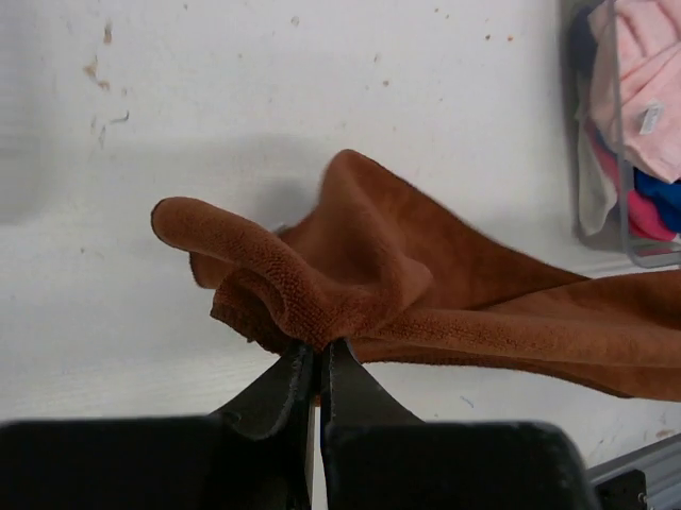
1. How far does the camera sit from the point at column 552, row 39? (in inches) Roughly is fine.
approximately 21 inches
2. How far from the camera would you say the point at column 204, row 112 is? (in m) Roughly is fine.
approximately 0.36 metres
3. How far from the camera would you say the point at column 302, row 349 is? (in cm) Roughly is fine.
approximately 11 centimetres
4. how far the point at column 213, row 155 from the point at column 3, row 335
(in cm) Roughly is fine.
approximately 21 centimetres
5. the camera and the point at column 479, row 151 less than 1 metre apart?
yep
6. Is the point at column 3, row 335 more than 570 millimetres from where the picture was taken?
nope
